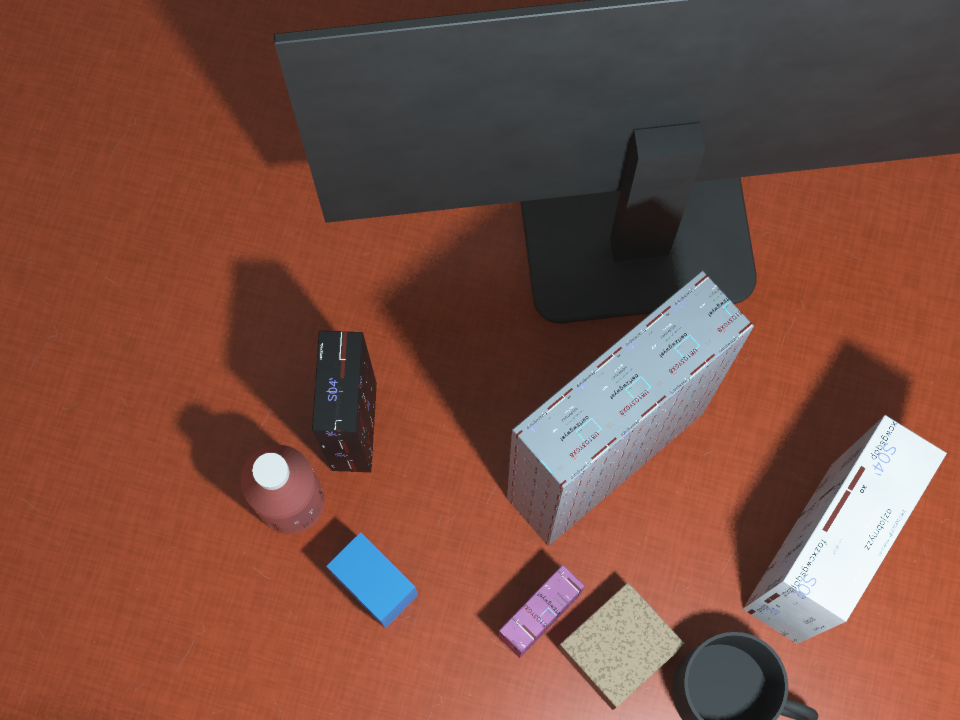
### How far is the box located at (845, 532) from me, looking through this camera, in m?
1.32

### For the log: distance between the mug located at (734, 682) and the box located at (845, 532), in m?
0.24

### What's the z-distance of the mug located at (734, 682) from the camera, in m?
1.49

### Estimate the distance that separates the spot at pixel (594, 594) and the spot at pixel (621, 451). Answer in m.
0.25

